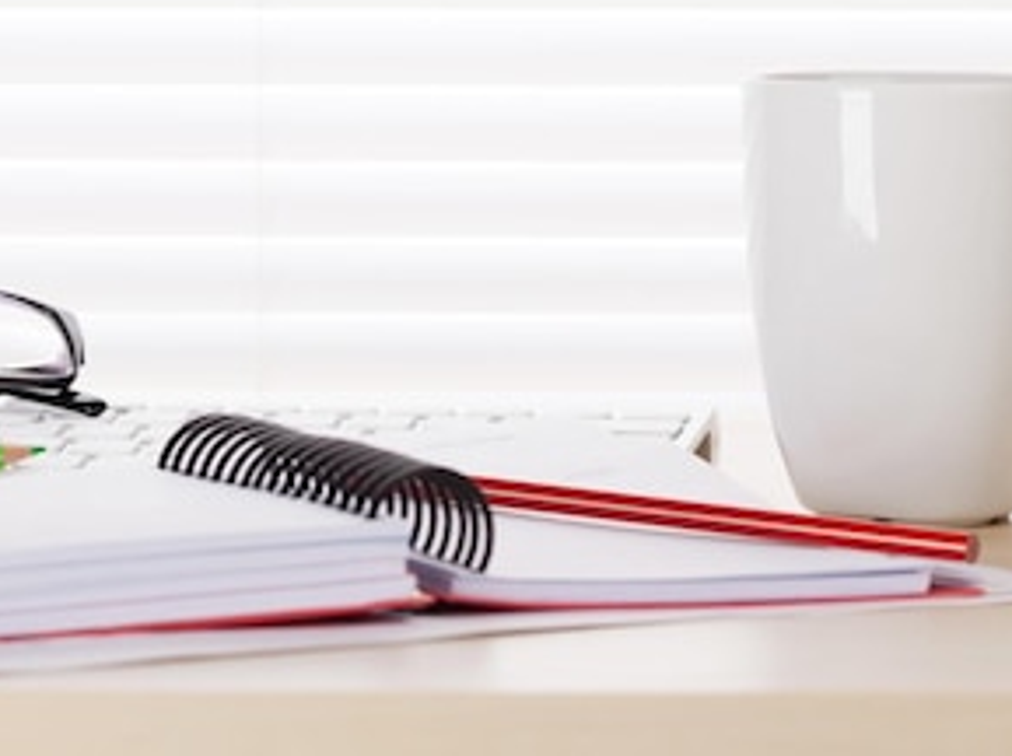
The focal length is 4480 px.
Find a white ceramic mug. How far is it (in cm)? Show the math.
Position in the image: (936, 281)
Edge pixels: (884, 516), (978, 75)
Size in pixels = √((978 − 884)² + (516 − 75)²) = 451 px
Physical size ≈ 10.9 cm
Depth = focal length × physical size / size in pixels = 4480 × 10.9 / 451 = 108.3 cm
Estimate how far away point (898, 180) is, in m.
1.071
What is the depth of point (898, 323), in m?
1.076
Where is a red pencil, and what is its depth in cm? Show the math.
Position in the image: (733, 519)
Edge pixels: (477, 484), (978, 547)
Size in pixels = √((978 − 477)² + (547 − 484)²) = 505 px
Physical size ≈ 11.4 cm
Depth = focal length × physical size / size in pixels = 4480 × 11.4 / 505 = 101.1 cm
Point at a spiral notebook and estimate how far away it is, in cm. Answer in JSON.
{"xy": [239, 544], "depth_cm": 94.6}
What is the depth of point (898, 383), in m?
1.076
